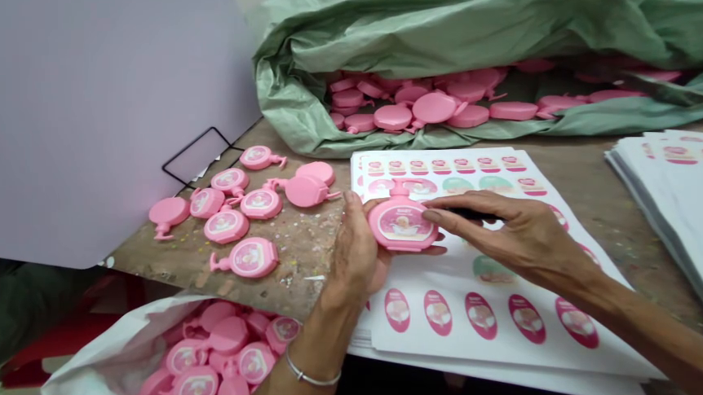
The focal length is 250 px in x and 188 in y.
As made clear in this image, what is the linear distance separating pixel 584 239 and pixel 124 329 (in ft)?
2.154

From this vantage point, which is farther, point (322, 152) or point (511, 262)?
point (322, 152)

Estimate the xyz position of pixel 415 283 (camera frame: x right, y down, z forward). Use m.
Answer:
(0.068, 0.125, 0.331)

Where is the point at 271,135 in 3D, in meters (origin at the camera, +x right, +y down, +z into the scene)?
(-0.180, -0.185, 0.530)

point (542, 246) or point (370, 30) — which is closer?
point (542, 246)

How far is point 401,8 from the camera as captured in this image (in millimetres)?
349

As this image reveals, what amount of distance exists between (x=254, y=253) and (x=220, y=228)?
81mm

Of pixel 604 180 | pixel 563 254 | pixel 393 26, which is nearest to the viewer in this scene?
pixel 563 254

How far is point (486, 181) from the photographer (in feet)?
1.331

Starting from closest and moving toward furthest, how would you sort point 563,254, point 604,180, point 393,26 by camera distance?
point 563,254 → point 393,26 → point 604,180

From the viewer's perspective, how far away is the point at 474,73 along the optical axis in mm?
512

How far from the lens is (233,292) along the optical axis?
35.5cm

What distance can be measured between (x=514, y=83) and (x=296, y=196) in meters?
0.550

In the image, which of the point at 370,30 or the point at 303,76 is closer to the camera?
the point at 370,30

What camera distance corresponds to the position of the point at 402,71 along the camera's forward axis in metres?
0.390

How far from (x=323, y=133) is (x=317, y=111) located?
0.061 metres

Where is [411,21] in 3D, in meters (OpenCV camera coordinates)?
(0.085, -0.322, 0.319)

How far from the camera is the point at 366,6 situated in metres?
0.333

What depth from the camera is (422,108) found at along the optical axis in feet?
1.426

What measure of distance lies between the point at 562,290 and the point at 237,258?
329mm

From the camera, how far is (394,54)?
382 millimetres

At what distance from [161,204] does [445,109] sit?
0.537 metres

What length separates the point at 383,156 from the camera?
1.448 ft
